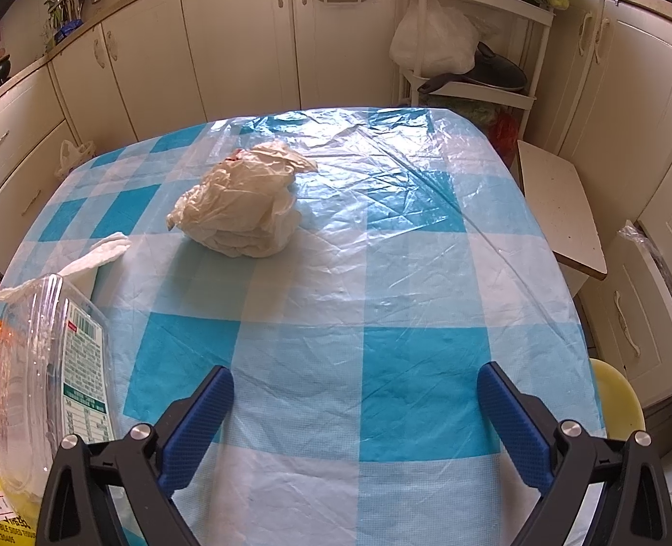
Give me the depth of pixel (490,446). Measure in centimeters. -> 8.8 cm.
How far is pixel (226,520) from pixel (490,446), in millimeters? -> 106 mm.
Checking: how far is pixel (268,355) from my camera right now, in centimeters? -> 11.9 cm.
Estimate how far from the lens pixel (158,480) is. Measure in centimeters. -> 5.1 cm.
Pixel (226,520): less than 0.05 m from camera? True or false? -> False.
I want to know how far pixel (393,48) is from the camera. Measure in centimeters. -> 61.0 cm.
